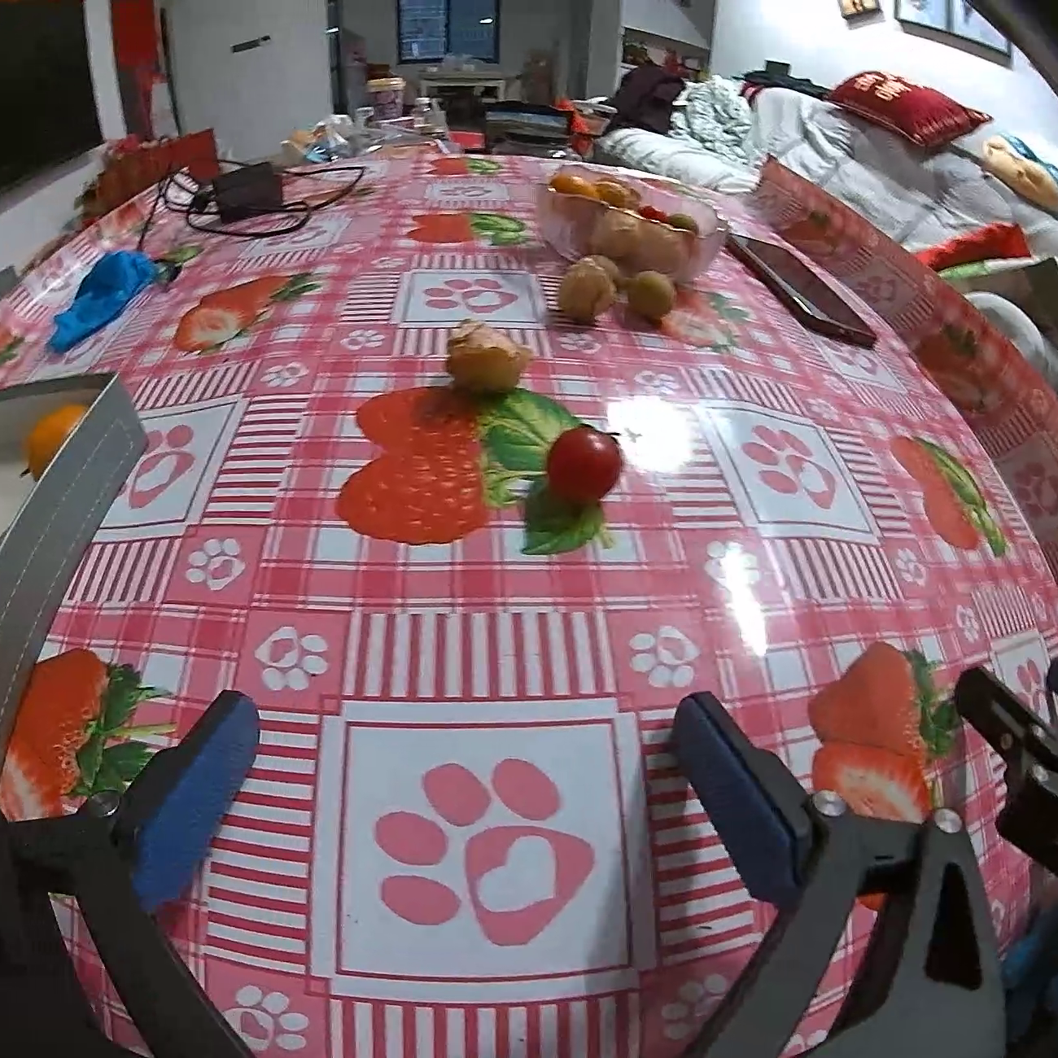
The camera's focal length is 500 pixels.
will need to grip the cherry tomato at (x=583, y=465), how wide is it
In meters, please. Round it. Digits only.

0.02

How far does the camera sit from the cherry tomato at (x=583, y=465)? In meters, please. Round it. Digits only.

0.14

